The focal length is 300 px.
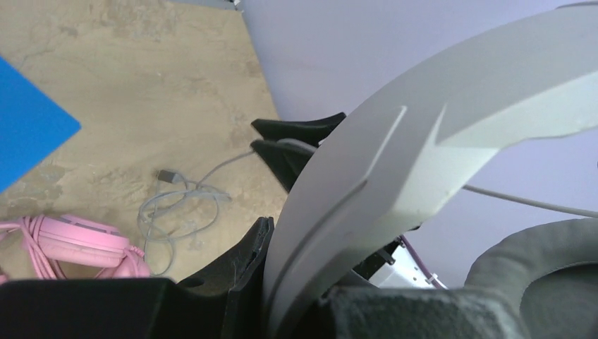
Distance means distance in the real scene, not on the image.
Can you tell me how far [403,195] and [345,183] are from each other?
0.015 meters

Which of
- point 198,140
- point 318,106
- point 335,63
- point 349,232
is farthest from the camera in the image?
point 318,106

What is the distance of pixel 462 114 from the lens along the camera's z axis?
0.058 metres

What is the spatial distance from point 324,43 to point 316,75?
0.072 m

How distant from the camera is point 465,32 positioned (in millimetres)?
548

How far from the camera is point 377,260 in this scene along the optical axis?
0.352 m

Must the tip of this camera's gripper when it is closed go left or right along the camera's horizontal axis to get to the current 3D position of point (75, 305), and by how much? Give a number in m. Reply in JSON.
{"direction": "left", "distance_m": 0.016}

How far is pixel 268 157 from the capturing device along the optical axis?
34.6cm

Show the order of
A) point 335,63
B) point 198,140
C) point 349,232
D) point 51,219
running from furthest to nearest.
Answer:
point 335,63 > point 198,140 > point 51,219 > point 349,232

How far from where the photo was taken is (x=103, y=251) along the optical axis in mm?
343

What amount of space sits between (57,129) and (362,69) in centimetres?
55.8

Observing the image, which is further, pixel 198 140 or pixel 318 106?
pixel 318 106

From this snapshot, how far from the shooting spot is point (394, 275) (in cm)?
35.1

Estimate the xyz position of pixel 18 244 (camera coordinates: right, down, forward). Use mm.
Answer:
(-345, 86, 363)

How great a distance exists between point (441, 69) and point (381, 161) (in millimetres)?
26

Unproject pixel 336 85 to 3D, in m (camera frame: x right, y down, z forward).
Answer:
(0.077, -0.204, 0.708)

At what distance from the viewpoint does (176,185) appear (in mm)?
537

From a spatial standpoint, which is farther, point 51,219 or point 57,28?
point 57,28

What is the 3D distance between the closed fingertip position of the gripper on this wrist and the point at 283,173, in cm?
20.9

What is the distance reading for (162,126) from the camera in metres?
0.536

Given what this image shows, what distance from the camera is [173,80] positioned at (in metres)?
0.570

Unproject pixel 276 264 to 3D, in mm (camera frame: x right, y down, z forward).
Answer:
(-7, 24, 78)

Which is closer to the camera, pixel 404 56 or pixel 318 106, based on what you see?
pixel 404 56

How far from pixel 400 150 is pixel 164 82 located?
0.587 m

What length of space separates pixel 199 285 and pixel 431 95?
0.067 m

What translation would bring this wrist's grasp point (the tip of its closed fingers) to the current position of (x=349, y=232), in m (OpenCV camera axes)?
(0.017, -0.012, -0.085)

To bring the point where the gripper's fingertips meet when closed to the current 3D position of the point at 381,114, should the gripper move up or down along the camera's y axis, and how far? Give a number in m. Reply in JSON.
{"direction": "up", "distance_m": 0.039}
